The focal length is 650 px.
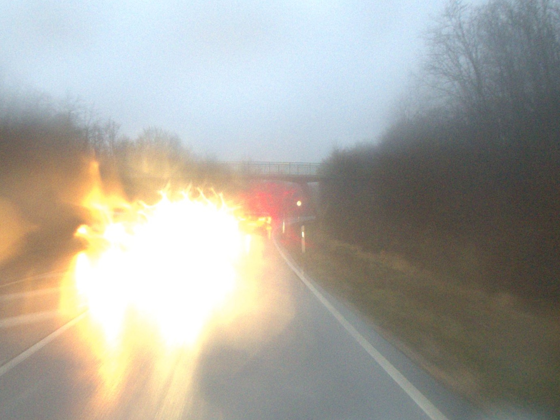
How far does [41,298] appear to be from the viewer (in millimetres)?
11693

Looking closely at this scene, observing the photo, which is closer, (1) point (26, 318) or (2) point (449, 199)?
(1) point (26, 318)

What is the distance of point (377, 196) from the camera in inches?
1283

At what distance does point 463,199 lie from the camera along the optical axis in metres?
26.1

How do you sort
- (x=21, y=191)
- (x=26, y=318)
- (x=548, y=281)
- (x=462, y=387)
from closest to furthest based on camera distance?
(x=462, y=387) < (x=26, y=318) < (x=548, y=281) < (x=21, y=191)

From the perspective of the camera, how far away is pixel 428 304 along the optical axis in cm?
1159

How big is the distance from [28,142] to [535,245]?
3449 cm

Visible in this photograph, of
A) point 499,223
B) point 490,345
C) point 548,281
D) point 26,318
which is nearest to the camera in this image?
point 490,345

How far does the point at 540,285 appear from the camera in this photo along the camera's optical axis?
606 inches

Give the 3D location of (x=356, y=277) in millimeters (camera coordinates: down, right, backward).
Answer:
(1538, 1820, -15754)

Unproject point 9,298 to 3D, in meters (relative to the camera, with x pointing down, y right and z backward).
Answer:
(1.51, -4.81, -11.39)

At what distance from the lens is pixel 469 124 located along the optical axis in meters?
35.0

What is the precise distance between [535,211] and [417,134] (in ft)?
79.3

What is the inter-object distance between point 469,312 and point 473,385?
513 cm

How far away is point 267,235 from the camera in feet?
123

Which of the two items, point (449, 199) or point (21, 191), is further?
point (21, 191)

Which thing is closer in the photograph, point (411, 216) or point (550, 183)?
point (550, 183)

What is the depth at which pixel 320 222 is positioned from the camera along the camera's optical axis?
85.8 feet

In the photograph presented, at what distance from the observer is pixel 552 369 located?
21.6 feet

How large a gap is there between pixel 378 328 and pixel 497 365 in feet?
7.36

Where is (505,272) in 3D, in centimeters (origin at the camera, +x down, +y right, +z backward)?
(153, 576, -1706)

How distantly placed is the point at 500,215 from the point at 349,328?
1342cm

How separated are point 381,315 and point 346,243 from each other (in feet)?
71.3
